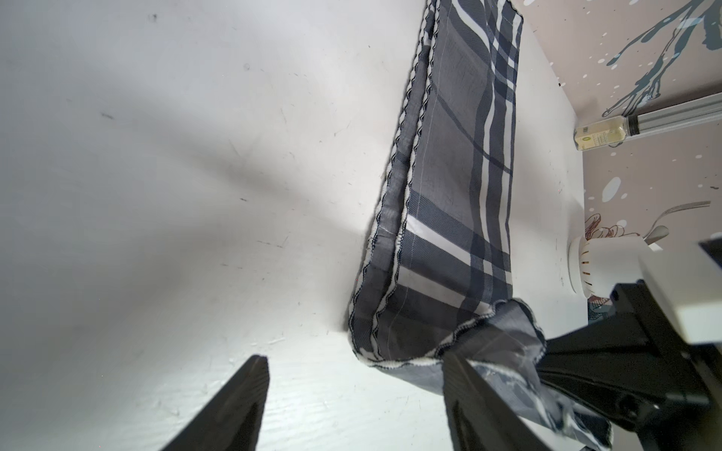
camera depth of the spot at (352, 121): 7.5 in
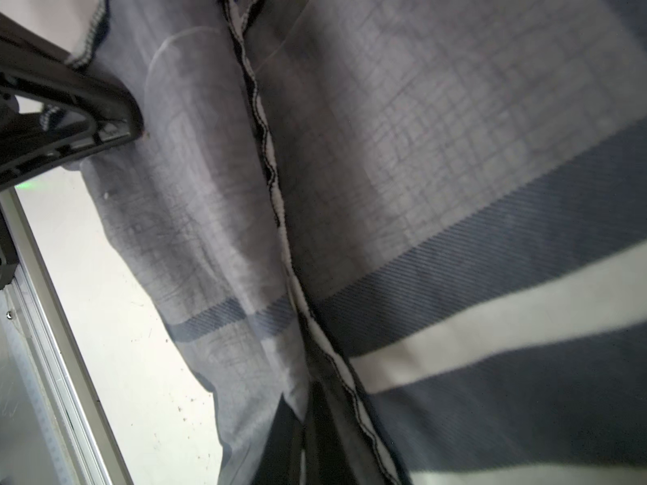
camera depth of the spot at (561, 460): 3.3 in
